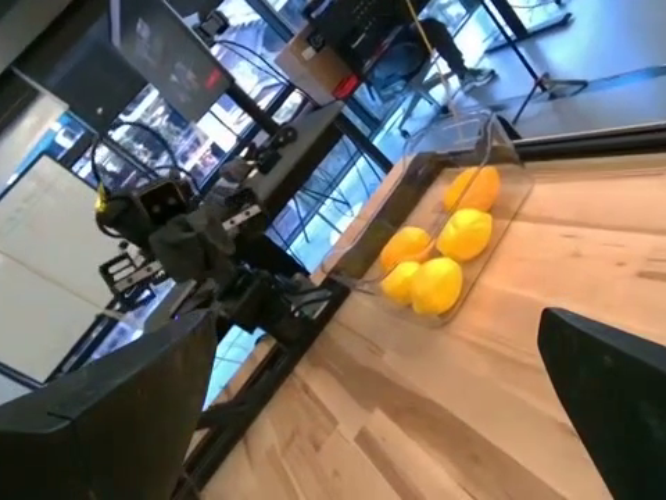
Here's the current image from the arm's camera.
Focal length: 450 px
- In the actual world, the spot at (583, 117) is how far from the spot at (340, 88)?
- 3.8 ft
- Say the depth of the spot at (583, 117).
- 6.5 ft
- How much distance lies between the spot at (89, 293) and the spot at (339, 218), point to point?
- 5.6 ft
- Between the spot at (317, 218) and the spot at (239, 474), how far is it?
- 9.6 ft
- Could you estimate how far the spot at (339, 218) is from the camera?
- 10.7 ft
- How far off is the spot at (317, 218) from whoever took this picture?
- 11.5 ft
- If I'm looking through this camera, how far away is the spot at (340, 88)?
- 7.4 ft
